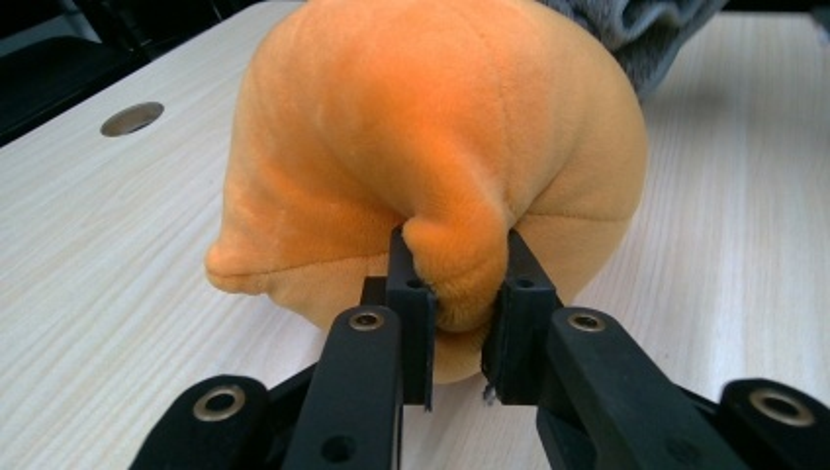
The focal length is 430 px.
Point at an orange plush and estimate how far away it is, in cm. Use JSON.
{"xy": [439, 116], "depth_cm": 7.5}
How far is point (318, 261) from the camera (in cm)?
10.5
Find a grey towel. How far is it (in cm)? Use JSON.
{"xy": [641, 28], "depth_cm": 18.9}
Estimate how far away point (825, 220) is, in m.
0.180
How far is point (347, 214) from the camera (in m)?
0.097
